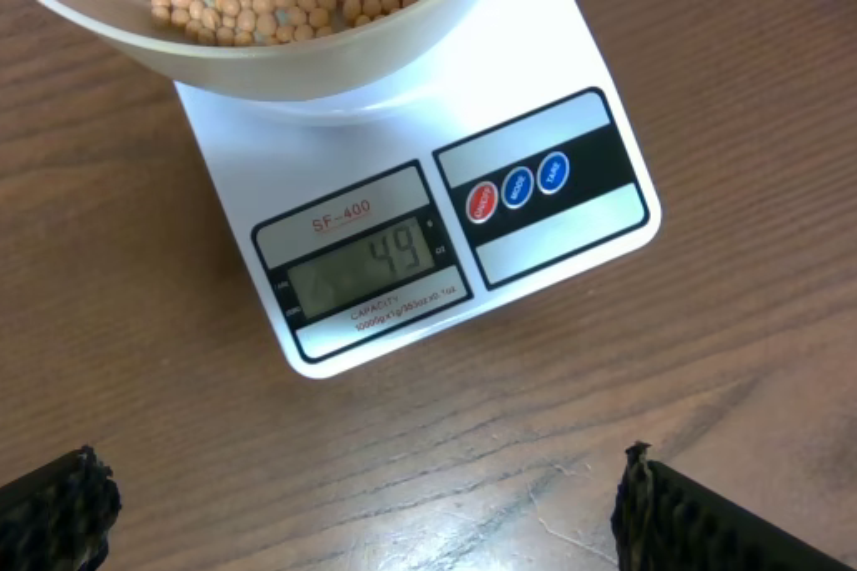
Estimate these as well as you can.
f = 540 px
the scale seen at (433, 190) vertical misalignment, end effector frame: 2.1 cm up
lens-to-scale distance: 19.8 cm
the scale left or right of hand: right
